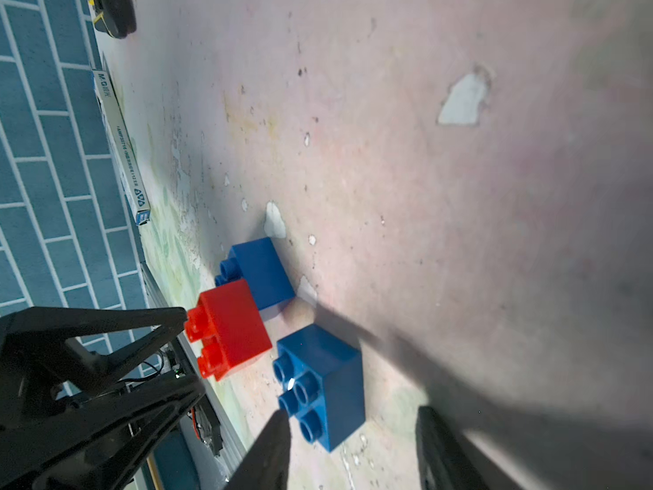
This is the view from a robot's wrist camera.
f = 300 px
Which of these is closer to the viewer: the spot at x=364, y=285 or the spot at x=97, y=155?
The spot at x=364, y=285
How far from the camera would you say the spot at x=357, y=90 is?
86 millimetres
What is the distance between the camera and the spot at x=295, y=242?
131 millimetres
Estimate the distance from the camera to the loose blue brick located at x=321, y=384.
100 millimetres
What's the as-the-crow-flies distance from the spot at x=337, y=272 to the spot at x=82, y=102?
633 millimetres
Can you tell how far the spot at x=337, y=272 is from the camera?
111 millimetres
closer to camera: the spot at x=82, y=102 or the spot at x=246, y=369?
The spot at x=246, y=369
